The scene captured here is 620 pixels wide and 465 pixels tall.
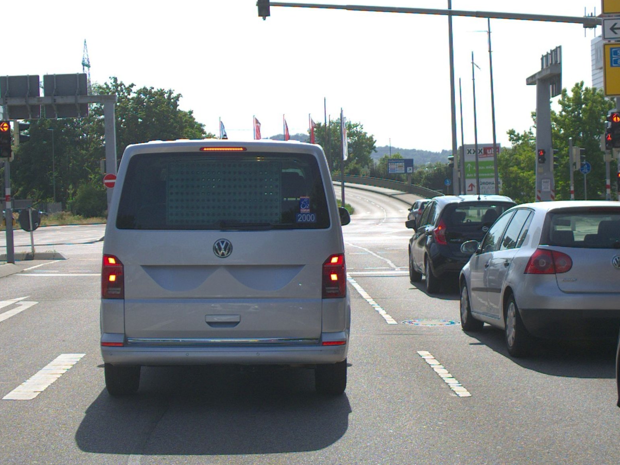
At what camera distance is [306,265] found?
387 inches

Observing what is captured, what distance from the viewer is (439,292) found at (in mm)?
21461

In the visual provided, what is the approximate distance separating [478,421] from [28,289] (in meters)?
14.0

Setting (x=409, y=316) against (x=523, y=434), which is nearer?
(x=523, y=434)

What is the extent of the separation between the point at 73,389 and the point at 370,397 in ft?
7.83

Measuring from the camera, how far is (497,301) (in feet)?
46.2

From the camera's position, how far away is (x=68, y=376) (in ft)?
38.2

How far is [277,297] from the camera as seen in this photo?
981 centimetres

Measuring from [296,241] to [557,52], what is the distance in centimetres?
4416

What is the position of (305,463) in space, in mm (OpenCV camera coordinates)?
(-27, 1339, 7978)

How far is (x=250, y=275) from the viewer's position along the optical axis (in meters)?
9.84

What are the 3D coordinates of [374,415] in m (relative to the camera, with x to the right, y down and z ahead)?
(0.45, 1.28, 9.65)

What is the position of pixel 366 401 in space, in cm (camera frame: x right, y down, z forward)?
(43, 126, 1027)

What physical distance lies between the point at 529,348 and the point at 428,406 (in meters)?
3.00

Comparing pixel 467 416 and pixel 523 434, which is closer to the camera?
pixel 523 434

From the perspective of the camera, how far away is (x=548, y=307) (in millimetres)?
12365

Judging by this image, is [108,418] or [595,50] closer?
[108,418]

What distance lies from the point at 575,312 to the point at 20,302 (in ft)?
32.5

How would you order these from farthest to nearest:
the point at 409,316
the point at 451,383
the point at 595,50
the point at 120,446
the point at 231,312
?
the point at 595,50 > the point at 409,316 > the point at 451,383 > the point at 231,312 > the point at 120,446

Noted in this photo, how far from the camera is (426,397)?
34.5 ft

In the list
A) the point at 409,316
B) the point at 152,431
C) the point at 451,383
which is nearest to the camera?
the point at 152,431

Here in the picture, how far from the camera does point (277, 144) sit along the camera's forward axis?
404 inches

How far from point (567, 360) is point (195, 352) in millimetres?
4496
